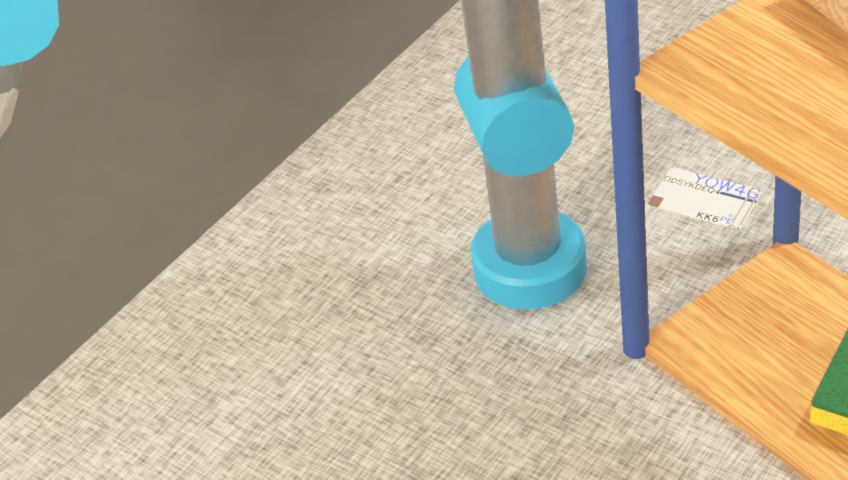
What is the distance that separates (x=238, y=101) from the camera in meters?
2.589

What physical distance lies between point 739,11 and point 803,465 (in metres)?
0.330

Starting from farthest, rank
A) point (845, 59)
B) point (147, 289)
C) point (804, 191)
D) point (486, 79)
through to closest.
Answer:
point (147, 289), point (486, 79), point (845, 59), point (804, 191)

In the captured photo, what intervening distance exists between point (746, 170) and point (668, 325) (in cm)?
21.0

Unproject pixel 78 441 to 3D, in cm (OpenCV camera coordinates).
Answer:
(-27.7, 16.1, 122.7)

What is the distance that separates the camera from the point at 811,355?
1184mm

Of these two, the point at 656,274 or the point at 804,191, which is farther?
the point at 656,274

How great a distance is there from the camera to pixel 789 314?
121.8 cm

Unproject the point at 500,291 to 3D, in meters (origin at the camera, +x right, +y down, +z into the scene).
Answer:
(0.063, 0.042, 1.262)

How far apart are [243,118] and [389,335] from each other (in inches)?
52.83

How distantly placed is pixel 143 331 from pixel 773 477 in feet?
1.768

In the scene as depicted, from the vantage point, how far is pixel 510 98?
1134 mm

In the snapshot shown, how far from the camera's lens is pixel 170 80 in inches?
104.63

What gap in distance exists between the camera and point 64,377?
1281 millimetres

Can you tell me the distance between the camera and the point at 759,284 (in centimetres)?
124.5

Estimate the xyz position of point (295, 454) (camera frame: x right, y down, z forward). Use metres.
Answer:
(-0.100, 0.166, 1.189)

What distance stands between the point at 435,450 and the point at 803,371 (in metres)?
0.288

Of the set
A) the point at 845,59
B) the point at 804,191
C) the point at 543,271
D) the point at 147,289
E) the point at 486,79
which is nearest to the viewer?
the point at 804,191

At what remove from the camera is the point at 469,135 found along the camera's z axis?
1446mm

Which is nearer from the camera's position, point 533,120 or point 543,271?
point 533,120

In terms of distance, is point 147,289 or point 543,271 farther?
point 147,289

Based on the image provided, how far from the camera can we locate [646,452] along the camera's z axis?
3.768 ft

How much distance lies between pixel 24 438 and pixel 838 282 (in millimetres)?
669
